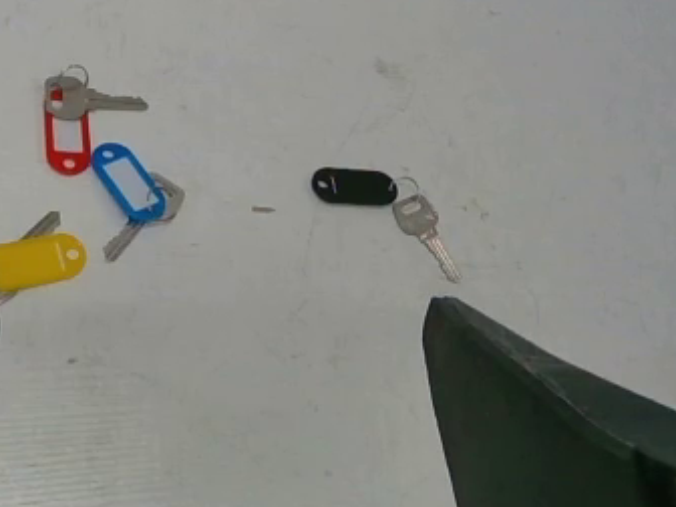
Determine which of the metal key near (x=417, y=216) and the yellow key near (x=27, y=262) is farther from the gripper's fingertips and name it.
The metal key.
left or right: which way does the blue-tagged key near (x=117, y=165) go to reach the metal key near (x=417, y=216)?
Right.
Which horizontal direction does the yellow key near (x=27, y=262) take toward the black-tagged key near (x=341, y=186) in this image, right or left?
Right.
